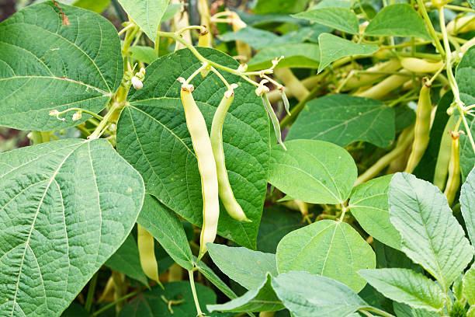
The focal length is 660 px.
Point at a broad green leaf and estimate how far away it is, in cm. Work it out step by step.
Position in the image: (175, 147)
Edge pixels: (148, 66), (254, 246)
Size in pixels = √((254 − 148)² + (246 − 66)²) = 209 px
Actual size ≈ 14.5 cm
Depth = focal length × actual size / size in pixels = 660 × 14.5 / 209 = 45.8 cm
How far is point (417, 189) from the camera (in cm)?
38.7
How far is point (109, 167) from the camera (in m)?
0.414
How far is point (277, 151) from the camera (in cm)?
49.8
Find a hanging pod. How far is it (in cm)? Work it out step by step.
Position in the image: (203, 165)
Edge pixels: (191, 85), (205, 252)
Size in pixels = √((205 − 191)² + (252 − 85)²) = 168 px
Actual size ≈ 11.1 cm
Depth = focal length × actual size / size in pixels = 660 × 11.1 / 168 = 43.6 cm
